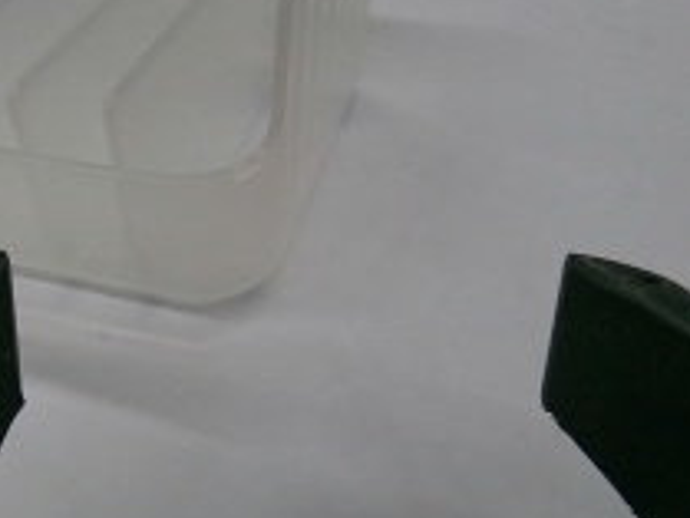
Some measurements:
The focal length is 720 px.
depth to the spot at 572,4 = 31.1 centimeters
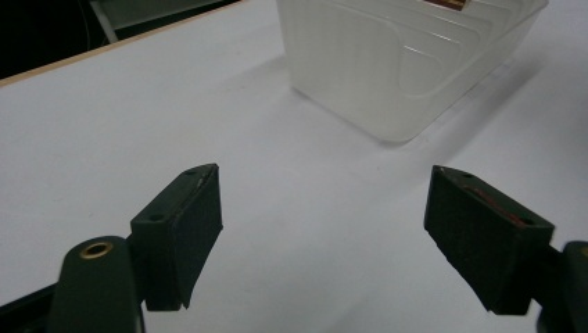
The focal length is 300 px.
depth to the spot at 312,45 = 22.3 centimeters
